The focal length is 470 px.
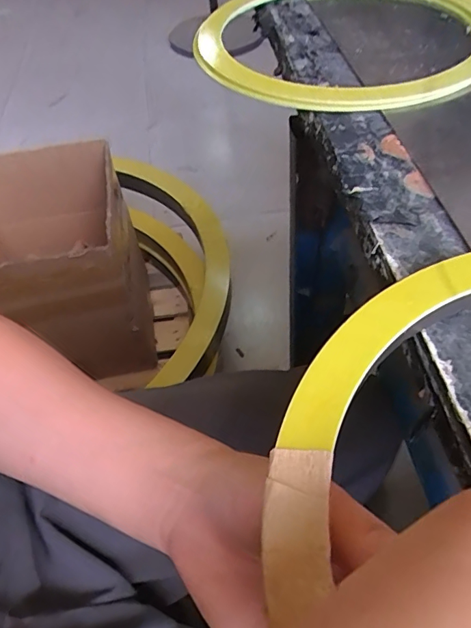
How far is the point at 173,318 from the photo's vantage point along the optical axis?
1046 mm

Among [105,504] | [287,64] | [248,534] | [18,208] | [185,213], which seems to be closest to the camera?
[248,534]

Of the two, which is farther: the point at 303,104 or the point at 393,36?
the point at 393,36

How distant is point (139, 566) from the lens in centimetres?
34.9

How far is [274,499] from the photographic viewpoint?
135 millimetres

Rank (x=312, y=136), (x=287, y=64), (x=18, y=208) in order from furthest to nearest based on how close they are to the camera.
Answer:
(x=18, y=208) > (x=287, y=64) > (x=312, y=136)

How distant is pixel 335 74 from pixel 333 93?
43mm

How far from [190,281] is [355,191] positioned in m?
0.73

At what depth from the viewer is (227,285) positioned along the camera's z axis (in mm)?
945

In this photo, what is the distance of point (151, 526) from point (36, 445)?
77 mm

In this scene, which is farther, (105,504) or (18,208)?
(18,208)

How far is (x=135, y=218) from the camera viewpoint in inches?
41.72

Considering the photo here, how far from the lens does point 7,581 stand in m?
0.28

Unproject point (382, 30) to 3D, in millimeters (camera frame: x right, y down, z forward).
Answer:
(110, -211, 355)

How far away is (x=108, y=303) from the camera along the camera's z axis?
0.85 m

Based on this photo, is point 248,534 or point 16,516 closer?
point 248,534

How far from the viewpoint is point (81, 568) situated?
1.040ft

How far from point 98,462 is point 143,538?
4.2 centimetres

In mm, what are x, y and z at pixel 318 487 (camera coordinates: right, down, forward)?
(25, 51, 136)

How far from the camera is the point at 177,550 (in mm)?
196

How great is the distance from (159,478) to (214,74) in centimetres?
27.2

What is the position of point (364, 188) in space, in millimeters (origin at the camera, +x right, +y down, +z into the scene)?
(68, -65, 247)

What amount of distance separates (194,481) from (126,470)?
0.133 ft
